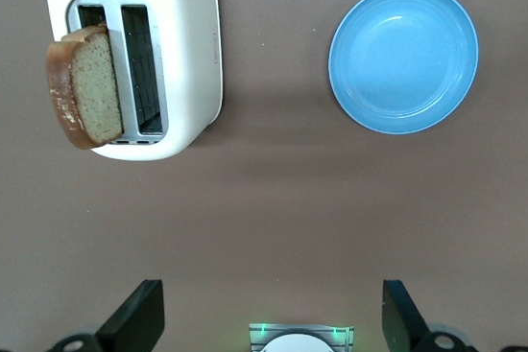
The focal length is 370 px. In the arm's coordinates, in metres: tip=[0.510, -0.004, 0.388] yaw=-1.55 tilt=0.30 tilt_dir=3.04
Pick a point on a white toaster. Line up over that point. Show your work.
White toaster: at (170, 47)
Spot straight below the gripper: (300, 87)
Gap right in the picture ≈ -0.120 m
Gap up in the picture ≈ 0.077 m
Picture right, in the arm's axes = (cos(yaw), sin(yaw)) = (cos(-1.55), sin(-1.55)) = (0.021, -1.000)
Picture up, in the arm's axes = (-sin(yaw), cos(yaw)) = (1.000, 0.021)
Move = gap right × picture right + gap up × picture up = -0.120 × (0.021, -1.000) + 0.077 × (1.000, 0.021) = (0.074, 0.122) m
Target = tip + move = (0.510, -0.004) + (0.074, 0.122) = (0.584, 0.118) m
Length of the move = √(0.074² + 0.122²) = 0.143 m
Lined up to begin with (within 0.02 m)? 0.143 ≥ 0.02, so no
